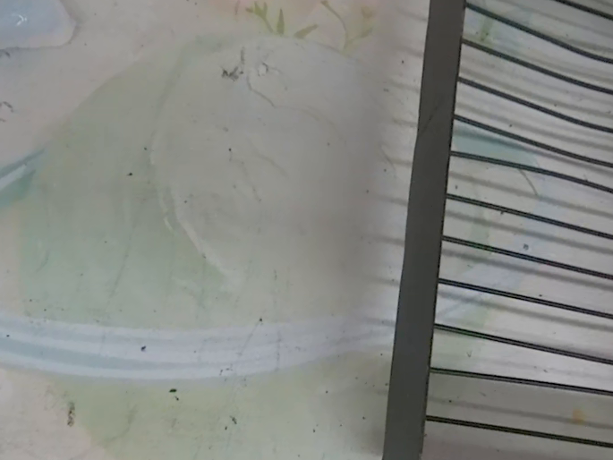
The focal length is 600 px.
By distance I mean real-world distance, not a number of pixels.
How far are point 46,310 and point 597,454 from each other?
0.793ft

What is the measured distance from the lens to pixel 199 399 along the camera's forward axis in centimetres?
24.0

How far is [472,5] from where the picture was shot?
30.8 cm

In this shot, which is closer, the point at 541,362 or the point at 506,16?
the point at 541,362

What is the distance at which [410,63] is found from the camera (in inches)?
11.79

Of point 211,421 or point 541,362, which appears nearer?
point 211,421

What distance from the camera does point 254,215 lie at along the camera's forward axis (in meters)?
0.27

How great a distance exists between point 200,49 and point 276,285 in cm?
10.2

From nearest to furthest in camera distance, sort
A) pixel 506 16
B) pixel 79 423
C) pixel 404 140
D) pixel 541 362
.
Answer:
pixel 79 423 → pixel 541 362 → pixel 404 140 → pixel 506 16

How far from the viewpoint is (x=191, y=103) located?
10.85 inches

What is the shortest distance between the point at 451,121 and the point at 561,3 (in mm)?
138

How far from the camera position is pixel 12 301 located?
9.48 inches

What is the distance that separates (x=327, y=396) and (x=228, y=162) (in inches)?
4.02

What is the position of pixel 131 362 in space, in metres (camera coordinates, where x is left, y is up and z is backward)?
(0.066, -0.049, -0.240)

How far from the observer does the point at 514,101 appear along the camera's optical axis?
288 mm

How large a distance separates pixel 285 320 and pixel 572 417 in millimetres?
139

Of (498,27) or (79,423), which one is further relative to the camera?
(498,27)

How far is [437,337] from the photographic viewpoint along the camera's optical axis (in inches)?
10.26

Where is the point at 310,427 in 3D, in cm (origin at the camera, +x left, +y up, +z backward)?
(-0.2, -7.6, -24.2)

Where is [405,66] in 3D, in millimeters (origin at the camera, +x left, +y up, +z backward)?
(-49, 71, -298)

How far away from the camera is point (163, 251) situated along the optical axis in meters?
0.26

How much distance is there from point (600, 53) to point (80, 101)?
9.82 inches

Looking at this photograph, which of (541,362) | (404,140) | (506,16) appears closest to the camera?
(541,362)
